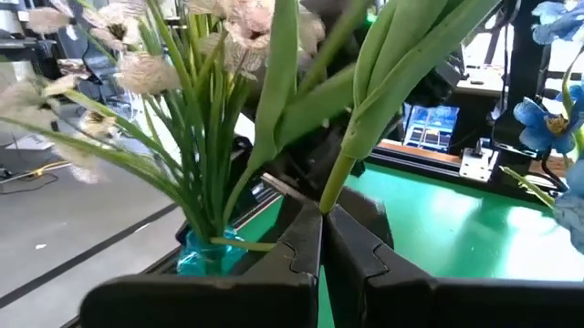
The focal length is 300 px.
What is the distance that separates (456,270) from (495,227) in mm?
152

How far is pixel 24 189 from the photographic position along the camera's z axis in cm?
221.4

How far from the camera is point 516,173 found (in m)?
0.537

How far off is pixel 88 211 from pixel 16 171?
0.997 m

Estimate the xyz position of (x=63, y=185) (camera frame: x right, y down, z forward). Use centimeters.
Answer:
(-181.6, 14.5, 229.7)

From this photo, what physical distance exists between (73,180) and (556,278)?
2908 millimetres

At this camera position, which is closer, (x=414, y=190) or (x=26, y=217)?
(x=414, y=190)

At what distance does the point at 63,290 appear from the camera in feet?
4.583

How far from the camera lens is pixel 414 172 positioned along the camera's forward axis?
2.154 ft

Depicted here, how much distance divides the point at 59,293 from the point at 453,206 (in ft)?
5.610

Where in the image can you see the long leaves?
[401,63]

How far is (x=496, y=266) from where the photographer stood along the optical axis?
1.292 ft

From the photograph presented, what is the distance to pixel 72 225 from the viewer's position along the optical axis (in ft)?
6.072

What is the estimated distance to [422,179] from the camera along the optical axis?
0.628m

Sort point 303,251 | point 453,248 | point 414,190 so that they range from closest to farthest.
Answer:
1. point 303,251
2. point 453,248
3. point 414,190

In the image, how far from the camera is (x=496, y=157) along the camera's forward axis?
599 mm

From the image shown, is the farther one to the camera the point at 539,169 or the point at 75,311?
the point at 75,311

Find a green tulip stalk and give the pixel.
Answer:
[330,186]

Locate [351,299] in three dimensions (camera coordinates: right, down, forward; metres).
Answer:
(0.013, 0.031, 0.068)
